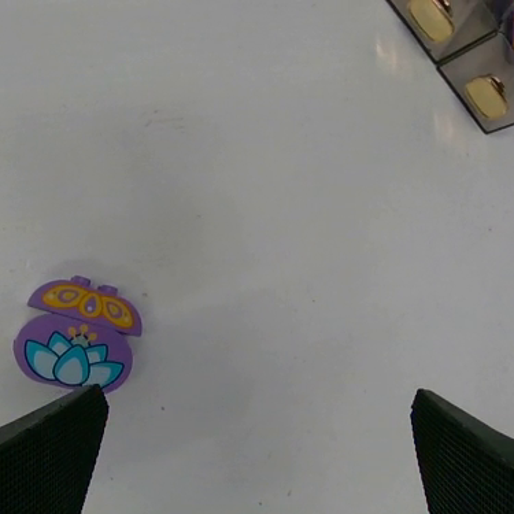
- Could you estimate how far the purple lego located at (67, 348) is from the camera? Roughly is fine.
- 12 in
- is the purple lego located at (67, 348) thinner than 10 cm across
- yes
